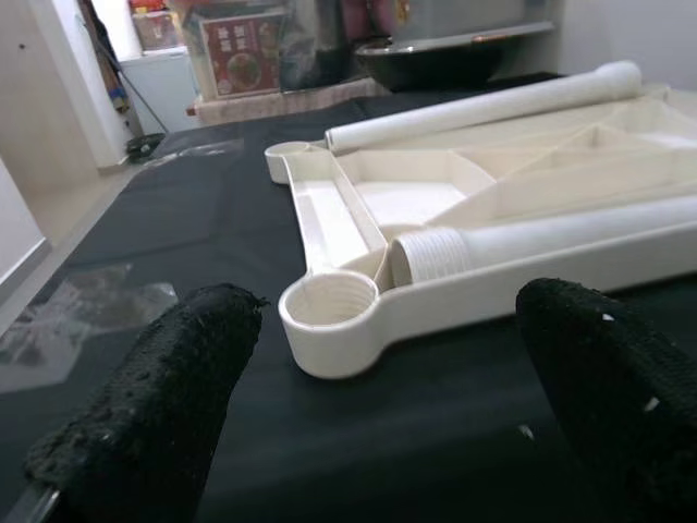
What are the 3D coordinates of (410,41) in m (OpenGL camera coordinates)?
(0.117, 0.453, -0.909)

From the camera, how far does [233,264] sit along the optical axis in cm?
36.4

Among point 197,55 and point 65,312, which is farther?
point 197,55

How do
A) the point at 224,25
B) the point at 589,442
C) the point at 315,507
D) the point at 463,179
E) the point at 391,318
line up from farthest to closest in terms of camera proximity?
the point at 224,25, the point at 463,179, the point at 391,318, the point at 315,507, the point at 589,442

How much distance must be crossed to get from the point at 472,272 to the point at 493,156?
8.83 inches

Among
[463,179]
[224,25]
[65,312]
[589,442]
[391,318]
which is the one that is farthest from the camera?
[224,25]

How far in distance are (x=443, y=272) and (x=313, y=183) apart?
25.7cm

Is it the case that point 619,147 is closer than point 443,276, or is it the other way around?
point 443,276

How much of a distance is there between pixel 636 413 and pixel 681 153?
0.42 meters

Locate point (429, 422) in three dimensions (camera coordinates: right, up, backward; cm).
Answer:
(3.6, -7.5, -20.7)

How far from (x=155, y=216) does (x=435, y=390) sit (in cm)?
38.3

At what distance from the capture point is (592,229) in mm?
270

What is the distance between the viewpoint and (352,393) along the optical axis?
0.747 feet

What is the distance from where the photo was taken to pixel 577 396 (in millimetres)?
79

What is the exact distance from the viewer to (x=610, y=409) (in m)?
0.07

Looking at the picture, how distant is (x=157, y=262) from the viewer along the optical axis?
38.4 cm

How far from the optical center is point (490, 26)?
2.791ft

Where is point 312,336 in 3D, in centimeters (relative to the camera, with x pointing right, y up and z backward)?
(-2.1, -3.7, -22.2)

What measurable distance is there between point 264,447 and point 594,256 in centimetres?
20.8

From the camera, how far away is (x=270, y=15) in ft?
3.58

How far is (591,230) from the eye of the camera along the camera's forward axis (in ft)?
0.89

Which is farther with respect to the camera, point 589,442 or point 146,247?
point 146,247

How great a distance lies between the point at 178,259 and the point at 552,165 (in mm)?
353
